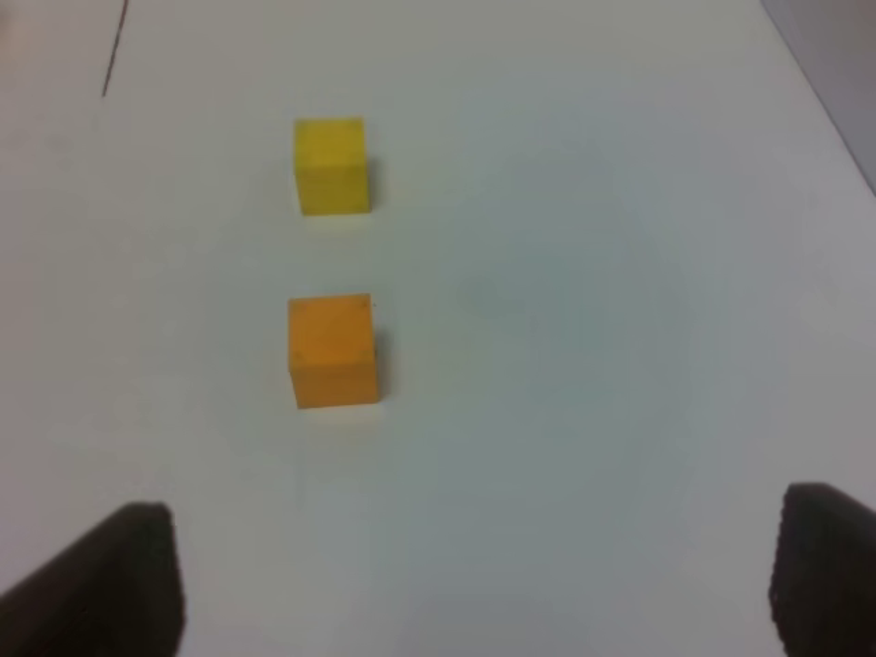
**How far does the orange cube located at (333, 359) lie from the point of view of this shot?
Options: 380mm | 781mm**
380mm

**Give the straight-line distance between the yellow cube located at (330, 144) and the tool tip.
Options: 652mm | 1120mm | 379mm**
379mm

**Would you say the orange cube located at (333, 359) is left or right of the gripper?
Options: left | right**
left

